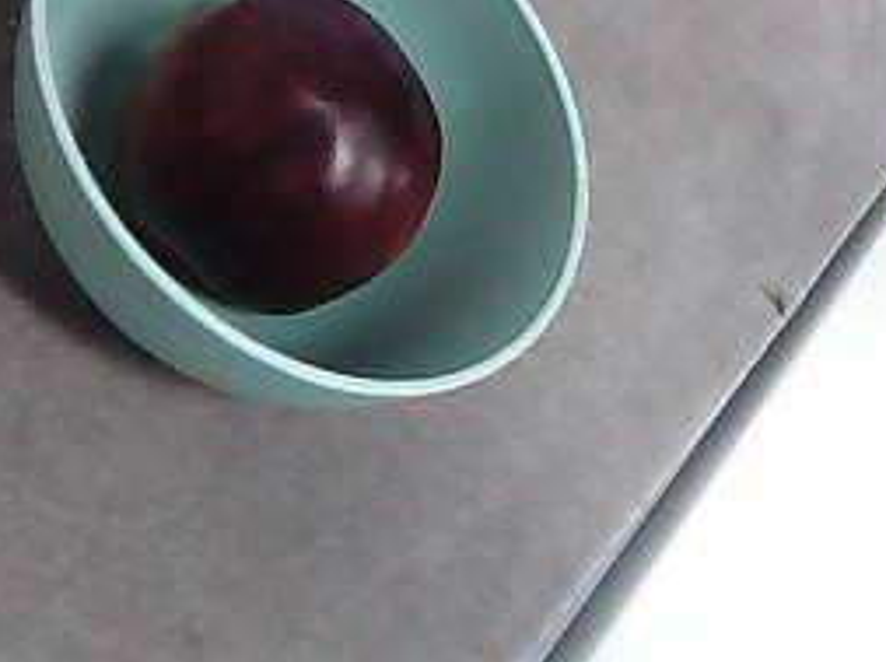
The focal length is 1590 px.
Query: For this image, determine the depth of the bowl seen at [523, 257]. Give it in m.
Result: About 0.333 meters from the camera.
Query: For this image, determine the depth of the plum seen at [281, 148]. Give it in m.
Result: About 0.297 meters from the camera.
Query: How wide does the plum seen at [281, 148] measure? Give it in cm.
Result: 5.9 centimeters wide.
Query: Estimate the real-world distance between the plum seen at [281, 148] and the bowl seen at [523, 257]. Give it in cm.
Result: 6.0 centimeters or so.
